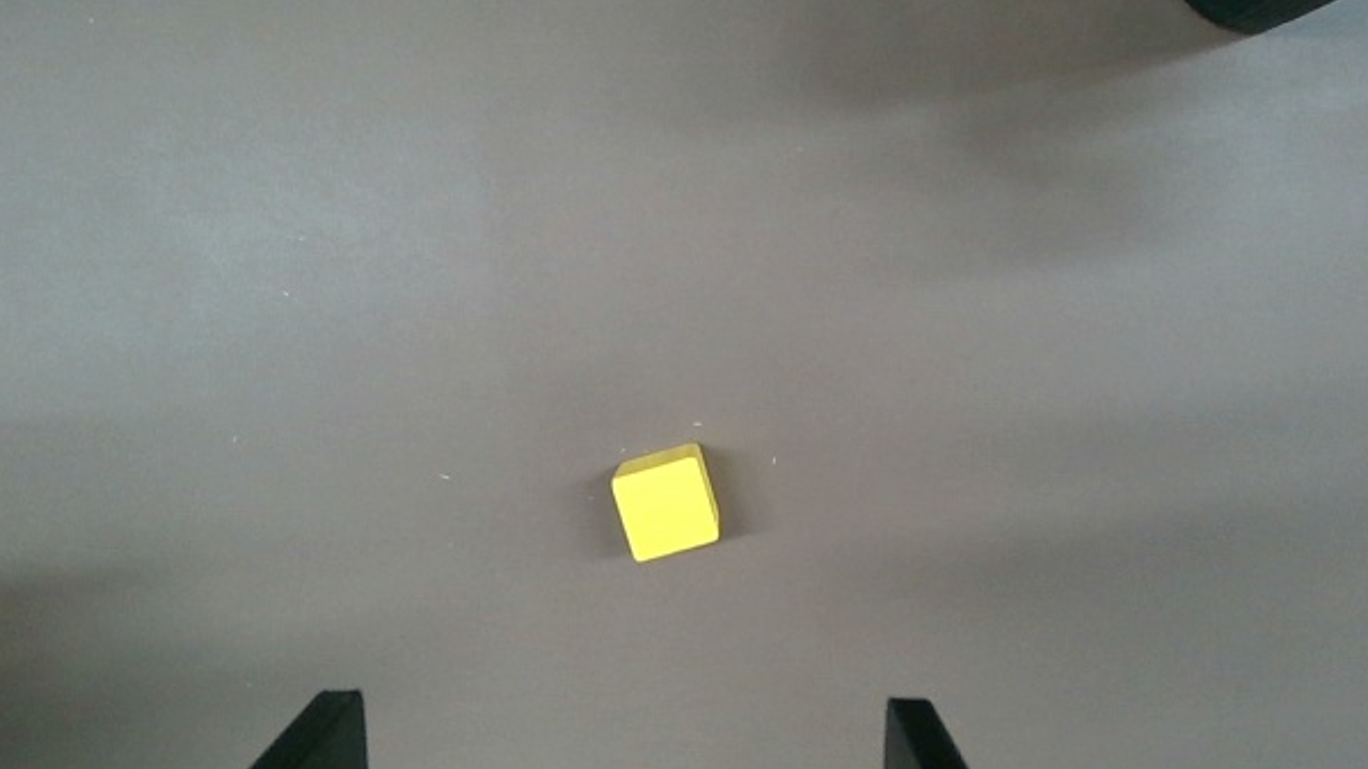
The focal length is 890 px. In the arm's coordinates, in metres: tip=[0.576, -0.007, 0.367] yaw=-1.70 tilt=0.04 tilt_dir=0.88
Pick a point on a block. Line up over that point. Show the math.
Block: pixel (666, 502)
Where the gripper would land: (688, 447)
Offset right in the picture ≈ -0.012 m
Offset up in the picture ≈ -0.028 m
Picture right, in the arm's axes = (cos(yaw), sin(yaw)) = (cos(-1.70), sin(-1.70)) = (-0.129, -0.992)
Picture up, in the arm's axes = (-sin(yaw), cos(yaw)) = (0.992, -0.129)
Move = offset right × picture right + offset up × picture up = -0.012 × (-0.129, -0.992) + (-0.028) × (0.992, -0.129) = (-0.026, 0.016) m
Target = tip + move = (0.576, -0.007) + (-0.026, 0.016) = (0.550, 0.009) m
Length of the move = √((-0.026)² + 0.016²) = 0.031 m
Lined up already (within 0.02 m)? 0.031 ≥ 0.02, so no
